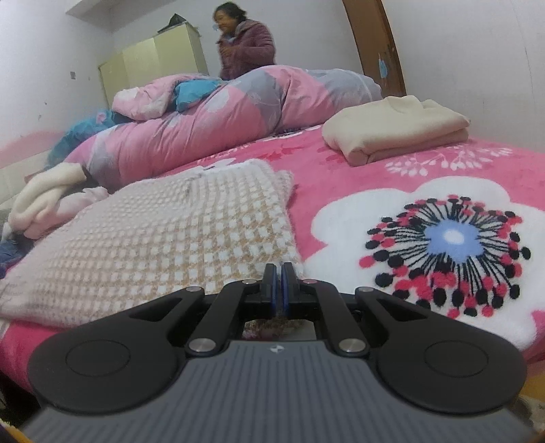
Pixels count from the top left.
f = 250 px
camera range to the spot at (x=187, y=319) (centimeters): 7
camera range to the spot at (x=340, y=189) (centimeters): 29
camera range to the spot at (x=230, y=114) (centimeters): 79
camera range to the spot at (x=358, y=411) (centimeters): 3
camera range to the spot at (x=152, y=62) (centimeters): 196
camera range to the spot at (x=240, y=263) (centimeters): 17
